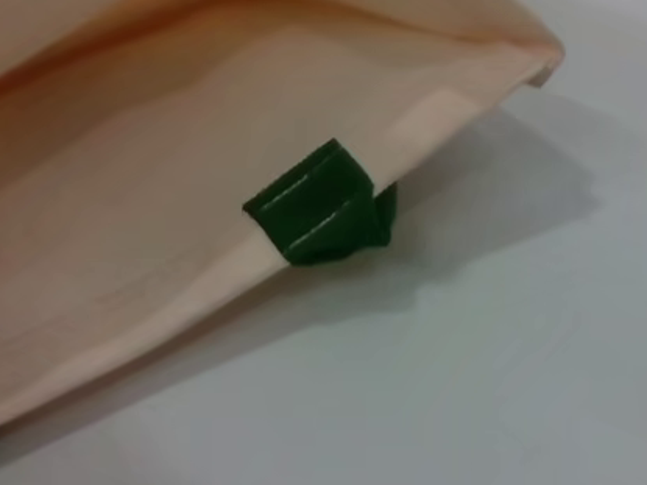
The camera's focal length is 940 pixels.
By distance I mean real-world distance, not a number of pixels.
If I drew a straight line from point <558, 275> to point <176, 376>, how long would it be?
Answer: 12.0 centimetres
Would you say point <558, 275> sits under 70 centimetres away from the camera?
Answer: yep
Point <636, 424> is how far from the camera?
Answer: 24.9 centimetres
